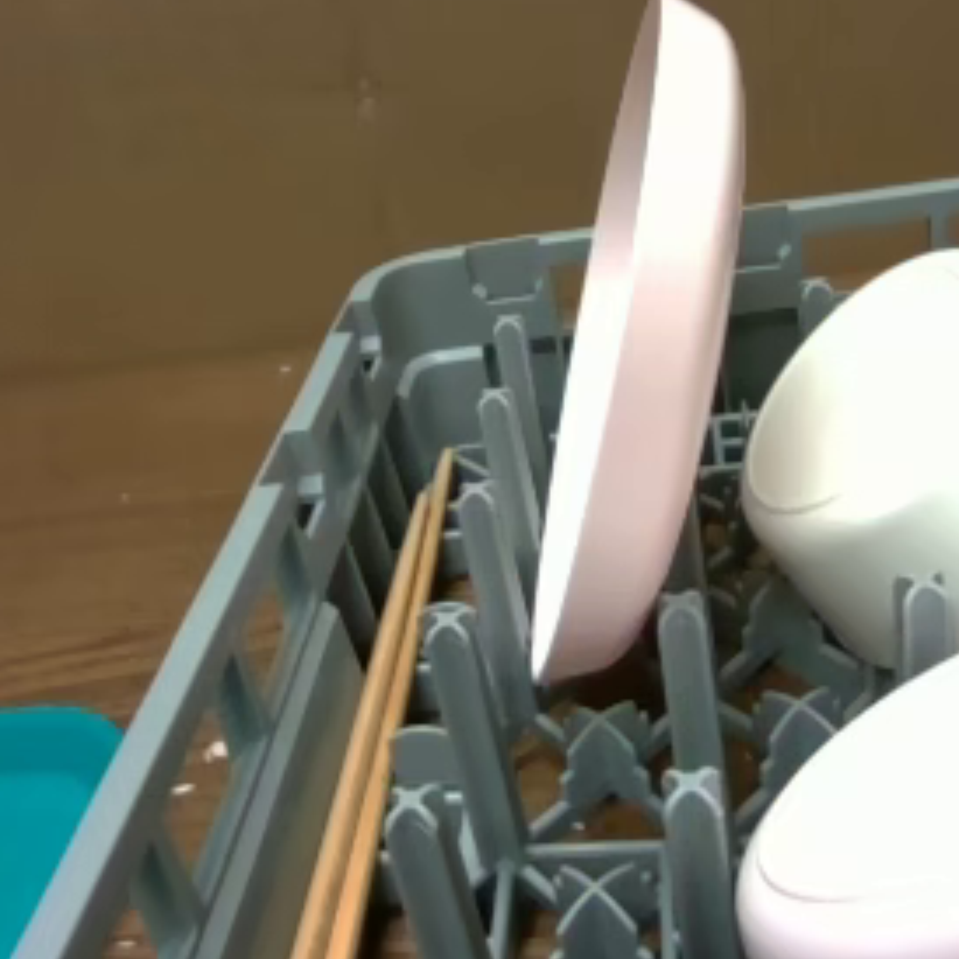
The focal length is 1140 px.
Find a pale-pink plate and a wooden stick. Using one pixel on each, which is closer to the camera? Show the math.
Pale-pink plate: pixel (666, 229), depth ≈ 22.2 cm
Wooden stick: pixel (407, 579), depth ≈ 38.5 cm
Depths: 22.2 < 38.5
Closer: pale-pink plate
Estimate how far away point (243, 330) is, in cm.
66.8
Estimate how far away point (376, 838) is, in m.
0.296
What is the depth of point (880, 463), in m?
0.276
